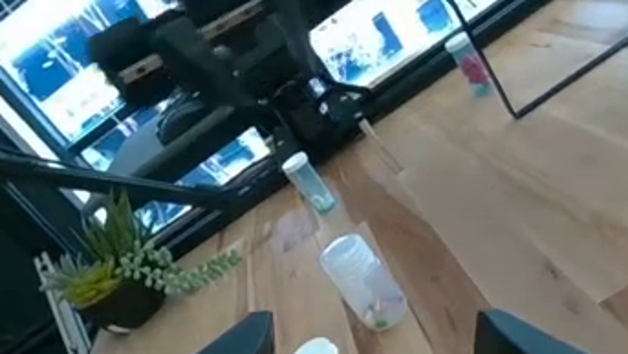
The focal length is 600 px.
viewer distance to the surface at (486, 347) ... 10 centimetres
foreground pick, the surface at (526, 103) vs the surface at (396, 296) ... the surface at (396, 296)
Euclidean distance the surface at (129, 237) to the surface at (396, 296) ... 37 centimetres
depth reading for the surface at (129, 237) ... 65 centimetres
distance camera to the surface at (627, 316) ... 27 centimetres
depth at the surface at (520, 329) ... 9 centimetres
viewer distance to the surface at (539, 156) ... 44 centimetres
